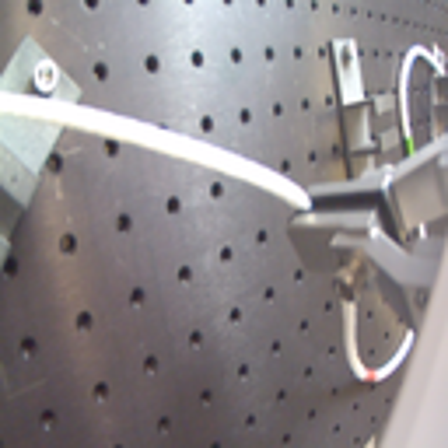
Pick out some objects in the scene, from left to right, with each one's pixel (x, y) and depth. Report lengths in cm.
metal bracket: [26, 145]; 12.2 cm
silver screw: [47, 78]; 12.5 cm
metal bracket: [358, 110]; 25.0 cm

